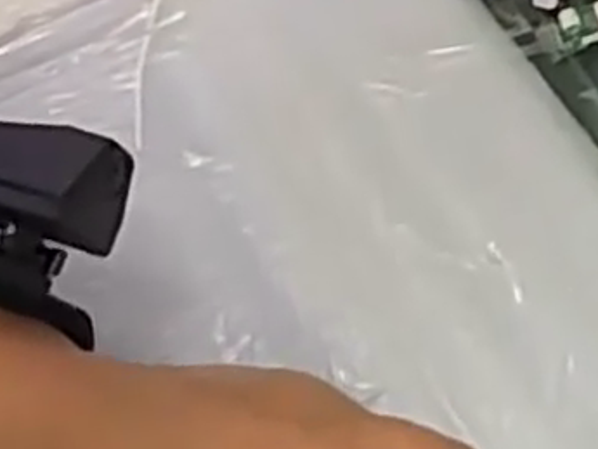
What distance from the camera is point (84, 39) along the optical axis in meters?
0.43

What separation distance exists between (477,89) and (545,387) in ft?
0.36

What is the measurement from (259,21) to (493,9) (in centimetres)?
9.0

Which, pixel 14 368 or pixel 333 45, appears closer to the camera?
pixel 14 368

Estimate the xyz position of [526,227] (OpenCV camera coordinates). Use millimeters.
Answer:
(80, 1, 402)

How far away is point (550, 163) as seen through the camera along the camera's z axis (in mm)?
411

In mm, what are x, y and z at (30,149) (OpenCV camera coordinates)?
(-70, -20, 306)

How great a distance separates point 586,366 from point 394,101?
0.12m

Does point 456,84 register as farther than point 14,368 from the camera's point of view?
Yes

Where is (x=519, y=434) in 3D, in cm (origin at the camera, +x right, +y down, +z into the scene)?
(7.3, 6.9, 38.7)

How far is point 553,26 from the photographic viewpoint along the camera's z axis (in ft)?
1.39

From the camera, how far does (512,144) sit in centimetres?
41.3

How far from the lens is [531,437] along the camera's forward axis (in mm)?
386

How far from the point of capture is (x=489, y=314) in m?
0.40

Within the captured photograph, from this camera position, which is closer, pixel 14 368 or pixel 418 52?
pixel 14 368

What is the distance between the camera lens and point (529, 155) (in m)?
0.41

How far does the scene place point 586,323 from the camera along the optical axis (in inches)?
15.43

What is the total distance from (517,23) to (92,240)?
199 mm

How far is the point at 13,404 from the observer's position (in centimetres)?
28.2

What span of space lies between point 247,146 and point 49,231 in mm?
127

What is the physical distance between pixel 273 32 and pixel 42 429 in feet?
0.66
